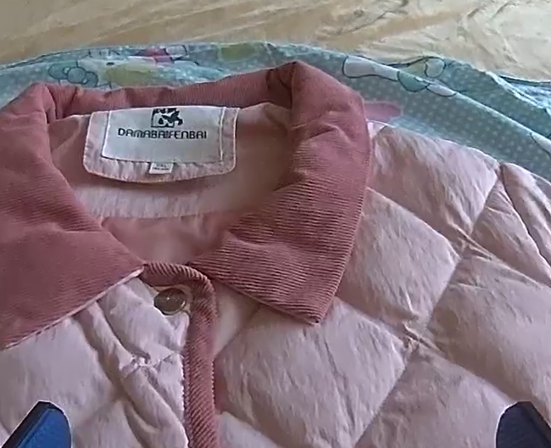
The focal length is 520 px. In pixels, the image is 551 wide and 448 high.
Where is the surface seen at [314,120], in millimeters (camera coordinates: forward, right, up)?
(299, 23, 60)

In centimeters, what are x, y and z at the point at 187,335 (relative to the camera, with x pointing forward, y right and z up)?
(22.1, -3.8, -4.8)

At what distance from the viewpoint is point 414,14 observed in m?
0.503

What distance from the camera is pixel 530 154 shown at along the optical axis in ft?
1.127

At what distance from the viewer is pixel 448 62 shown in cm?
41.3

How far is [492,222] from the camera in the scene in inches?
10.28

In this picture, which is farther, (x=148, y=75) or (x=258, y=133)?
(x=148, y=75)

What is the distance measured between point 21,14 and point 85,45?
0.142 metres

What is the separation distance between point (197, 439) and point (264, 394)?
3.2 centimetres

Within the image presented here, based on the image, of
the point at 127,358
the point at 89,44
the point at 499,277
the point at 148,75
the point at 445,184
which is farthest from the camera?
the point at 89,44

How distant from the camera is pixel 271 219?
0.256 metres

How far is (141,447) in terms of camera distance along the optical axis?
18.5cm

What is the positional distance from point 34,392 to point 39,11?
1.504ft

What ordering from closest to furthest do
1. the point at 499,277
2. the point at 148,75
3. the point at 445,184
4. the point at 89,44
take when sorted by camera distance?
the point at 499,277
the point at 445,184
the point at 148,75
the point at 89,44

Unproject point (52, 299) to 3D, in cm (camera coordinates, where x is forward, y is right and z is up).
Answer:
(22.5, -10.3, -3.3)

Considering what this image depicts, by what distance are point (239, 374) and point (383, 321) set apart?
6.7cm

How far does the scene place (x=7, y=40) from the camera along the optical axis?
0.459 metres

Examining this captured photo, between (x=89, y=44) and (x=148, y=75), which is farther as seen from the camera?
(x=89, y=44)

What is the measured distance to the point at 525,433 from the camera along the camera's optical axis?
91 mm

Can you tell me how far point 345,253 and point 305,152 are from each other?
0.062m

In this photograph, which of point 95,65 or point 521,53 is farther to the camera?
point 521,53

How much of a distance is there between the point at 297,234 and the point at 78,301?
0.108 meters

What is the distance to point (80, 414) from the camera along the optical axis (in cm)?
19.3
